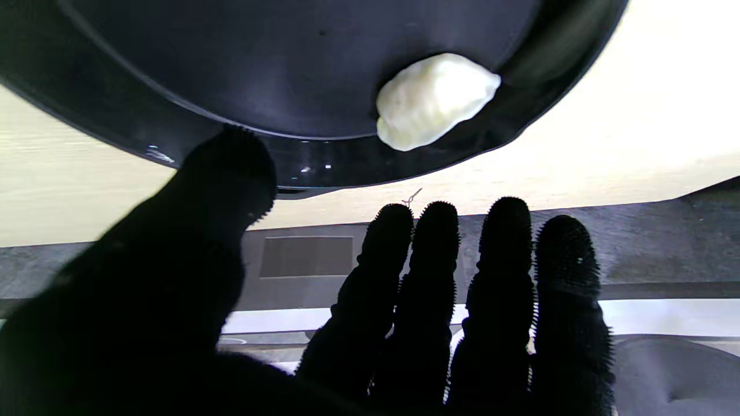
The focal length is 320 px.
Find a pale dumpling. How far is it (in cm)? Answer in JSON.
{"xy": [437, 93], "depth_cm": 15.8}
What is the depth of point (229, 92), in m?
0.16
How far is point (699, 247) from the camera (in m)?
0.43
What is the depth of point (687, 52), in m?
0.17
